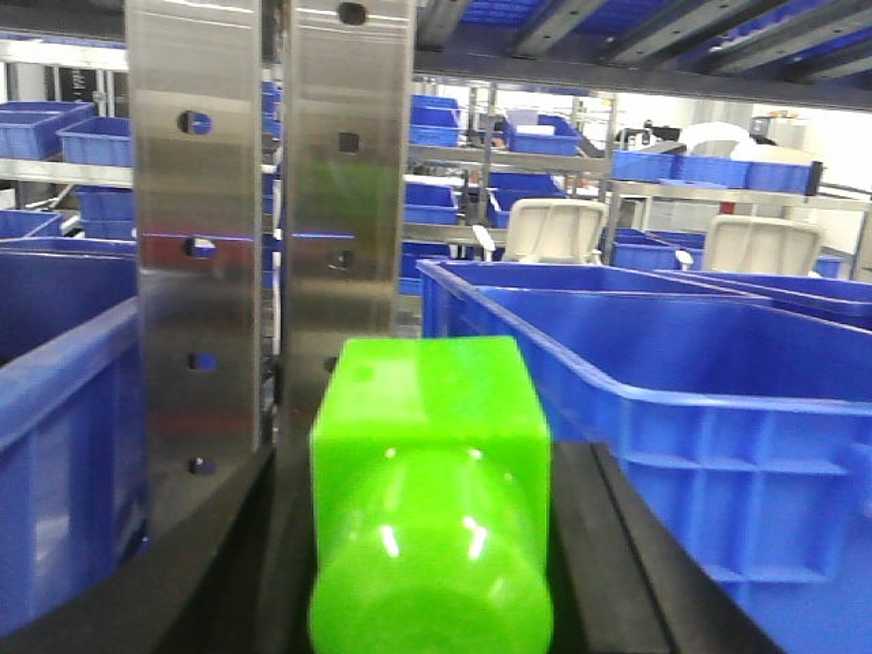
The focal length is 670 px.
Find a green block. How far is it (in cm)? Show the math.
Pixel: (429, 410)
Edge pixels: (314, 495), (549, 495)
Size in pixels = 549 - 314 = 235 px
True size ~ 3.2 cm
Depth = focal length * true size / size in pixels = 670 * 3.2 / 235 = 9.1 cm
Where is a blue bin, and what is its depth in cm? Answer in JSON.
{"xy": [654, 410], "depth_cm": 27.3}
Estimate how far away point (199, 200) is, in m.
0.27
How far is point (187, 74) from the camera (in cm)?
25.8
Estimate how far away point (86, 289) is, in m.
0.58
